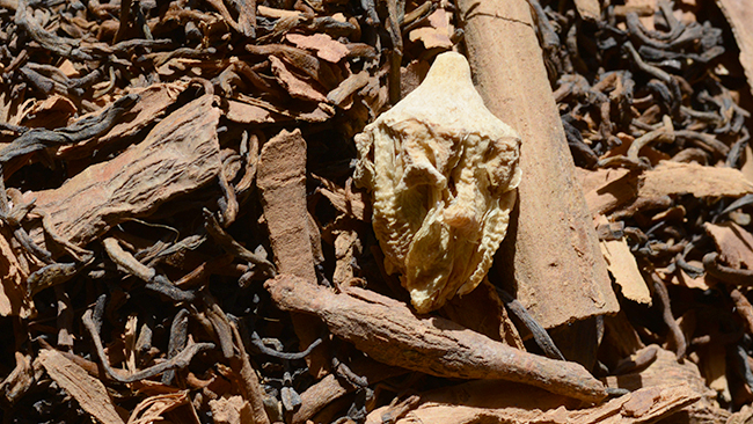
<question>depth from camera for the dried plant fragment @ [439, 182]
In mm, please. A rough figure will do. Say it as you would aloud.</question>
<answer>one hundred sixty-one millimetres</answer>
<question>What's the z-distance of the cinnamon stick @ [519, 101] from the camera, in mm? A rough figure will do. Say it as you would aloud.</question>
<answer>one hundred seventy-two millimetres</answer>
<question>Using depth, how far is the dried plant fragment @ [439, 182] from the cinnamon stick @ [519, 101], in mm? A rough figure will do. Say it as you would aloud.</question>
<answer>eighteen millimetres</answer>
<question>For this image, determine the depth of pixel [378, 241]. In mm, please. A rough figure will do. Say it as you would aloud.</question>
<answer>one hundred sixty-six millimetres</answer>
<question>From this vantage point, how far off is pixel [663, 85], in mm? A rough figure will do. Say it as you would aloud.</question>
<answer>one hundred eighty-five millimetres</answer>
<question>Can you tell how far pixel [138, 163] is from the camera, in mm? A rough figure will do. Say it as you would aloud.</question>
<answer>one hundred sixty-four millimetres</answer>
